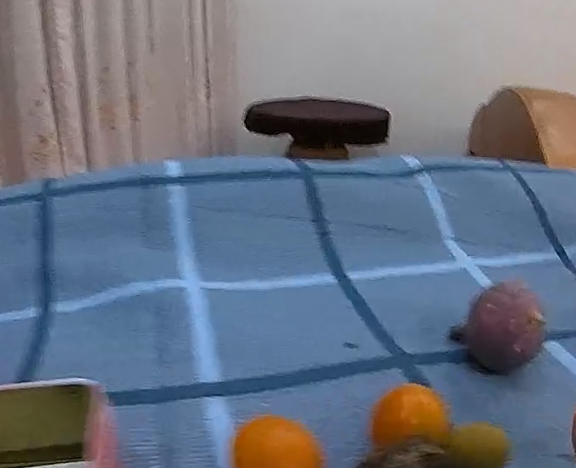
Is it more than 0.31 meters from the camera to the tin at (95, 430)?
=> no
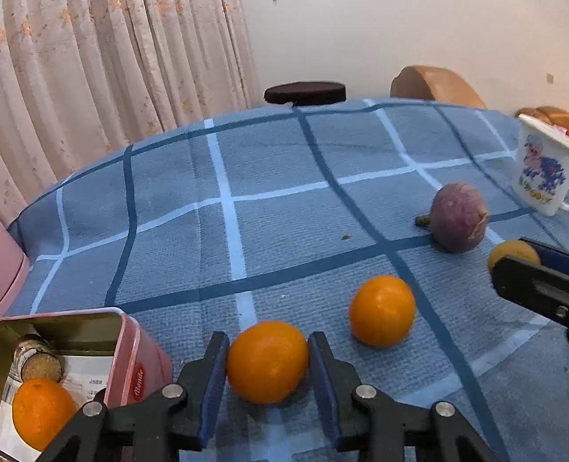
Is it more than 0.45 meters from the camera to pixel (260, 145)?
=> no
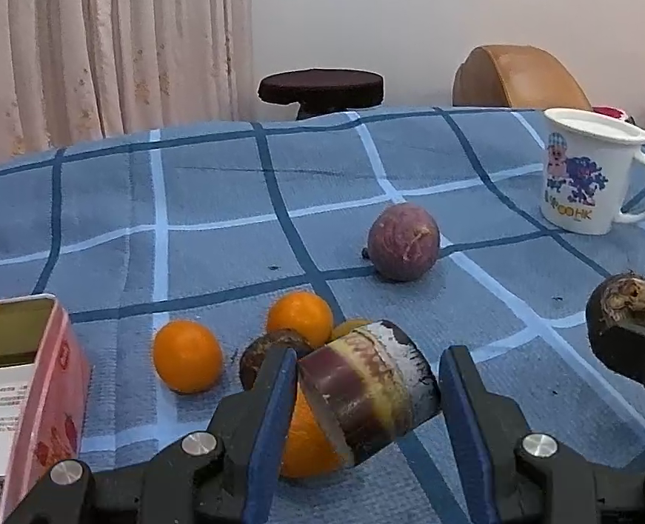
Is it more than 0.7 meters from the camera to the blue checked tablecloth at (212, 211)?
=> no
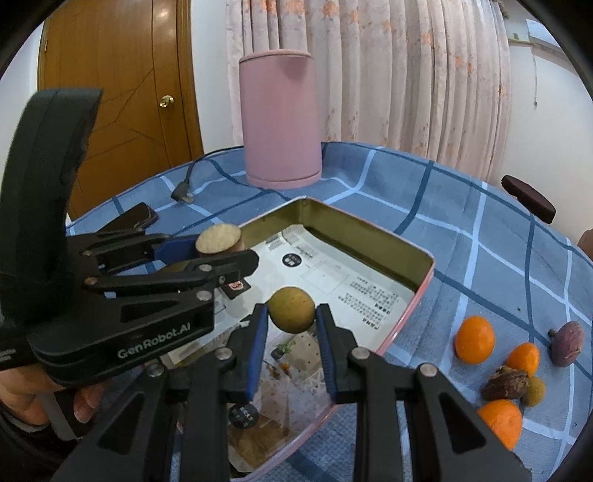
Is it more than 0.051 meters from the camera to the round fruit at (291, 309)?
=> yes
